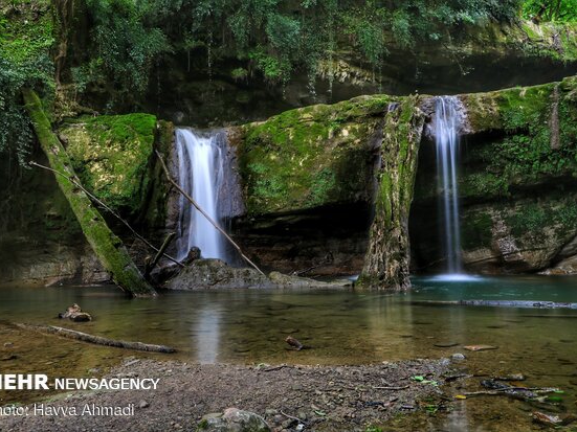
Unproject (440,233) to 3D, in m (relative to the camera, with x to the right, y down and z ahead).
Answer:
(4.21, 0.49, 12.29)

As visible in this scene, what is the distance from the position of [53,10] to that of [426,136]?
10007mm

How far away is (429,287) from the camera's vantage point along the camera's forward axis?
8.85 m

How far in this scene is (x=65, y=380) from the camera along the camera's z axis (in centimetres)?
278

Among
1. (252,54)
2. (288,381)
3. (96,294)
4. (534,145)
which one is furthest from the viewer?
(252,54)

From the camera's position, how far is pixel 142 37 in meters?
13.1

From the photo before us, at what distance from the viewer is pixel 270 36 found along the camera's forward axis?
13.9m

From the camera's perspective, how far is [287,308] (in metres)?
5.95

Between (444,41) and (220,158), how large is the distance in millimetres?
8699

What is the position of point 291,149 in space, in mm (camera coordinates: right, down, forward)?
(81, -1741, 11492)

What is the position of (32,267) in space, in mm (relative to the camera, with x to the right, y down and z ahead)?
(-6511, 1308, 11266)

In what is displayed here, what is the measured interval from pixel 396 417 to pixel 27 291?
32.1 ft

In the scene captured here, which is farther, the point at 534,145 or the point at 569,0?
the point at 569,0

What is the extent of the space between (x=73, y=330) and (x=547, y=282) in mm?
8869

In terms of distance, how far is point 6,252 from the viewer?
11249 mm

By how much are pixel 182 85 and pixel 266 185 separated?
6.11 m

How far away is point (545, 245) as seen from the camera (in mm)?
11547

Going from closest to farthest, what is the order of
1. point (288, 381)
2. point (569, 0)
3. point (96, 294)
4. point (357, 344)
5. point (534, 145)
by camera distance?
1. point (288, 381)
2. point (357, 344)
3. point (96, 294)
4. point (534, 145)
5. point (569, 0)

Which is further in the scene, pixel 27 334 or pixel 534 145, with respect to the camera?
pixel 534 145

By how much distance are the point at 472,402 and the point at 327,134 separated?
951cm

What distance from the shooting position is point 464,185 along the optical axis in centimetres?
1169

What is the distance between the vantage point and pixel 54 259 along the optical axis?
11251 mm

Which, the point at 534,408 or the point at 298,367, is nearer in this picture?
the point at 534,408
